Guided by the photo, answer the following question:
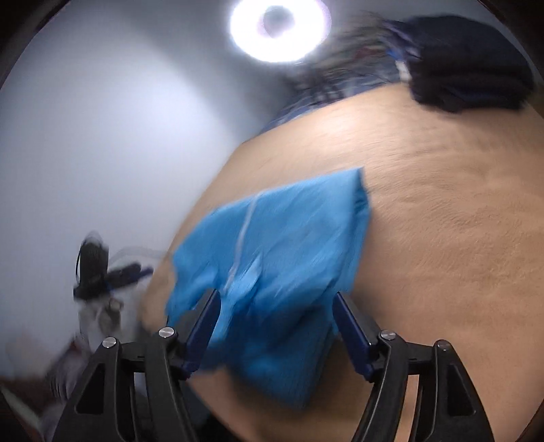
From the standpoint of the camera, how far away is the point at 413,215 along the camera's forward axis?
0.620 ft

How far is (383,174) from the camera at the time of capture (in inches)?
9.84

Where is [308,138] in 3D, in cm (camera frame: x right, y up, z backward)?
(8.9, 22.5, -45.0)

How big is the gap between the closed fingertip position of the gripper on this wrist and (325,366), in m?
0.103

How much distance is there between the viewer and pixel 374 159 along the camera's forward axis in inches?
10.86

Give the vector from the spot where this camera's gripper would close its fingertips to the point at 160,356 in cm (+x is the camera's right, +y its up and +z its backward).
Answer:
(-4.0, -0.6, 7.2)

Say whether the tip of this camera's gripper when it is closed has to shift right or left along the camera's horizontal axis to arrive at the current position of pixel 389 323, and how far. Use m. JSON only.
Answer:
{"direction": "right", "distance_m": 0.102}

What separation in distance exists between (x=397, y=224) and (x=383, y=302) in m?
0.088

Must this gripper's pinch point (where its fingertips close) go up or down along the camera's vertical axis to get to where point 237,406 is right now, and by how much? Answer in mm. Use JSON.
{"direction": "down", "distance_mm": 159}

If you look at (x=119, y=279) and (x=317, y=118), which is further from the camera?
(x=317, y=118)

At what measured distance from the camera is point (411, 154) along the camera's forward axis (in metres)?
0.233

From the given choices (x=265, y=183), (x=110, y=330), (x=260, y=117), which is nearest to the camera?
(x=110, y=330)

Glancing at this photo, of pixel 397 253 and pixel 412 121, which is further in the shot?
pixel 412 121

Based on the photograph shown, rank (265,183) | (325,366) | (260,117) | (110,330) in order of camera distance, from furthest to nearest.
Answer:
(260,117)
(265,183)
(110,330)
(325,366)

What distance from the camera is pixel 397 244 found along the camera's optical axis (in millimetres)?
186

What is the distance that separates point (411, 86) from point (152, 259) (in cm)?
78.6

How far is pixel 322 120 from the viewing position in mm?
470

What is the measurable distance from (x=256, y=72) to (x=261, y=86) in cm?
8.7

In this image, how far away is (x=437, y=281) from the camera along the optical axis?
138 millimetres

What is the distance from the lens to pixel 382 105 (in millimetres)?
349

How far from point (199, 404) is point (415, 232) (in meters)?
0.340

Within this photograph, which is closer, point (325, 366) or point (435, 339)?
point (435, 339)

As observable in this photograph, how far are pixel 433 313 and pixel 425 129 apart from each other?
0.930 feet

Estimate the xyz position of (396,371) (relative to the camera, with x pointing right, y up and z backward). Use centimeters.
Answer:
(4.1, -4.5, -4.9)

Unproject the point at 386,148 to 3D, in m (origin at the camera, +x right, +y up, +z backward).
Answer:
(0.181, 0.135, -0.273)

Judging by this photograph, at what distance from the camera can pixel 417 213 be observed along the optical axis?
18.7 cm

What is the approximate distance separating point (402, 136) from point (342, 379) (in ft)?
1.129
